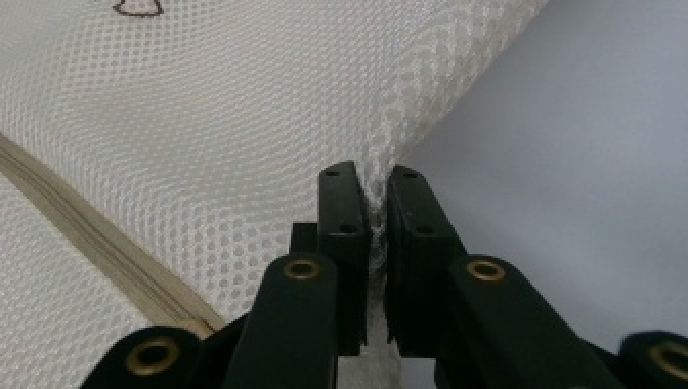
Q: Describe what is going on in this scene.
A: A black two-fingered gripper is pinching the edge of a white mesh fabric item. A beige strip crosses the fabric at the left, and there is a plain pale surface on the right.
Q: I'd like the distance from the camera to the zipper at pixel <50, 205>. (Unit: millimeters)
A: 168 mm
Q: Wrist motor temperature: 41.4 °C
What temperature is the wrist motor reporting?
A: The wrist motor is reporting 41.4 °C.
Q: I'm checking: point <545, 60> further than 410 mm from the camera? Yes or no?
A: no
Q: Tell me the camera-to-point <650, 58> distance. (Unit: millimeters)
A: 159 mm
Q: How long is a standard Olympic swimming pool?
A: A standard Olympic swimming pool is 50 metres long.
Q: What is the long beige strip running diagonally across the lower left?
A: It looks like a zipper sewn into the white fabric.
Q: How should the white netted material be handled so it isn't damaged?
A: Grip gently and avoid snagging it.
